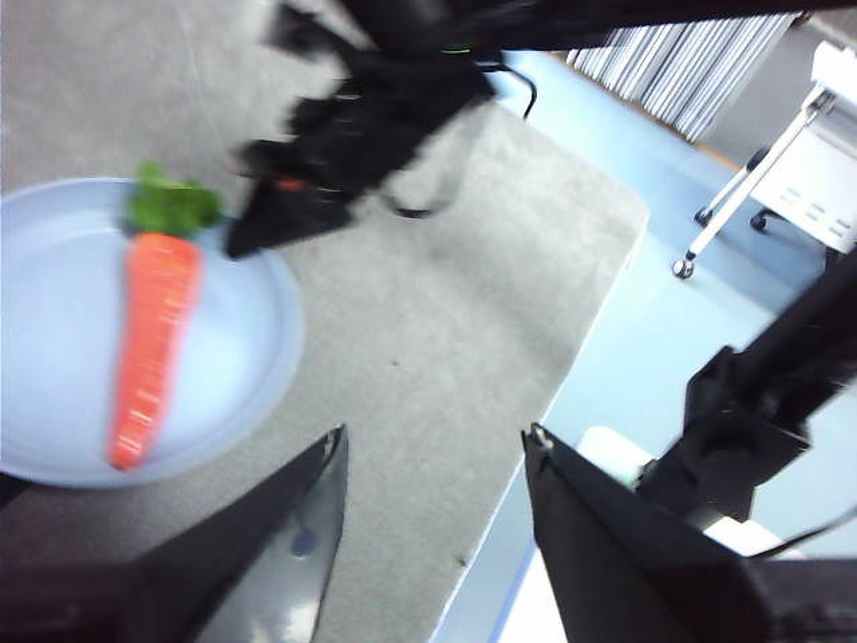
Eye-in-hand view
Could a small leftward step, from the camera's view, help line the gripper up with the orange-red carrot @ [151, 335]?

yes

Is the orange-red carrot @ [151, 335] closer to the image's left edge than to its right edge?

yes

